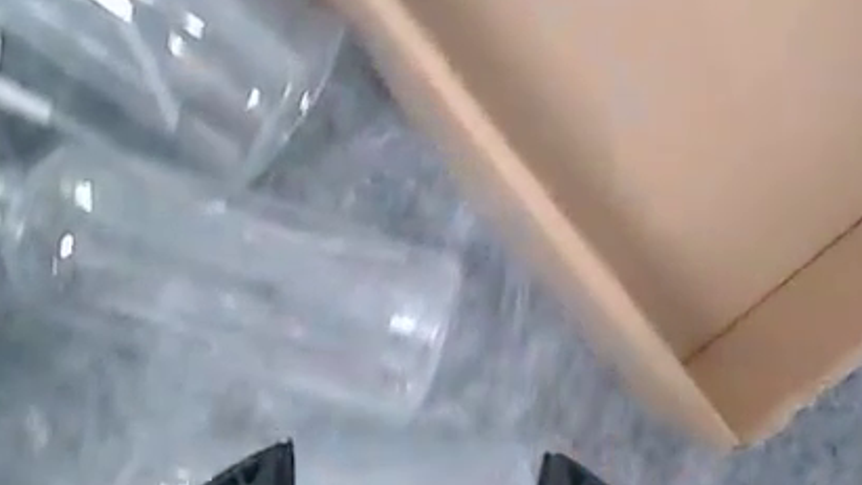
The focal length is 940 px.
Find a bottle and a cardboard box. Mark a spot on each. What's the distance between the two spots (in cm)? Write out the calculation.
Bottle: pixel (250, 288), depth: about 24.4 cm
Cardboard box: pixel (741, 82), depth: about 25.4 cm
Offset across the image: about 14.1 cm
Depth offset = 25.4 - 24.4 = 1.0 cm
Total distance = sqrt(offset across the image^2 + depth offset^2) = sqrt(14.1^2 + 1.0^2) = 14.1 cm
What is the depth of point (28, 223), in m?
0.238
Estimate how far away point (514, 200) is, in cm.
19.9
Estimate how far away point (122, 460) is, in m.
0.245
